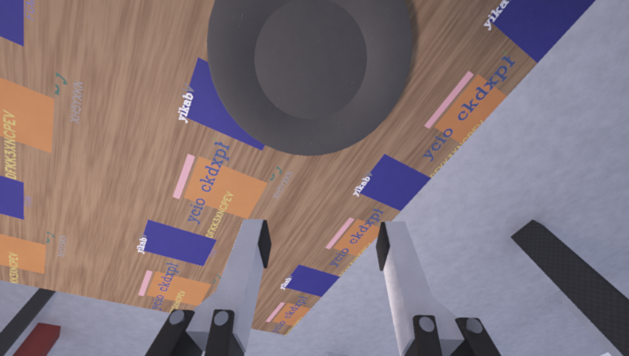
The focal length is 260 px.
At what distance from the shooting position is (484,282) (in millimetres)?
1977

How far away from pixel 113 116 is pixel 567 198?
2.150m

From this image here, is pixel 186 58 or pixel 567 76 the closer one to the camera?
pixel 186 58

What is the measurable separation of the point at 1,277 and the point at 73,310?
1.790 m

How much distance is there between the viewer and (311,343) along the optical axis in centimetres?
227.4

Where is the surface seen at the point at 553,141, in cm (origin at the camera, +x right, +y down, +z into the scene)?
(120.8, -18.5, 132.6)

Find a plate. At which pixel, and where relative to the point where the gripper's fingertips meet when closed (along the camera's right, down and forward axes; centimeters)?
(309, 68), offset (-1.0, -16.1, 19.2)

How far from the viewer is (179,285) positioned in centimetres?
53.2

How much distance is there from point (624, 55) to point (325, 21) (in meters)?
1.580

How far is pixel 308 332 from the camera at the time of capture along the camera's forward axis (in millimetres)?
2166

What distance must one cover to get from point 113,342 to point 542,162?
3.115 m

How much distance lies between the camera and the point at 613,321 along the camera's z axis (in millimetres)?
1189

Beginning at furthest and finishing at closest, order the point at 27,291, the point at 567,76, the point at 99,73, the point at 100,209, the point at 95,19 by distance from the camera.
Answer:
the point at 27,291
the point at 567,76
the point at 100,209
the point at 99,73
the point at 95,19

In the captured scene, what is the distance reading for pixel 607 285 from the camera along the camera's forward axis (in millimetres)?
1244

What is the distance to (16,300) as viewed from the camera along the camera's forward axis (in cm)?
165.5

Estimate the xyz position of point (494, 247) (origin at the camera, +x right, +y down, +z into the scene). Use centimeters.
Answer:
(120.1, 46.3, 175.3)

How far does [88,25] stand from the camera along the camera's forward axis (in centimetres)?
28.2

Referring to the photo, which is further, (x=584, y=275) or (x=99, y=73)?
(x=584, y=275)
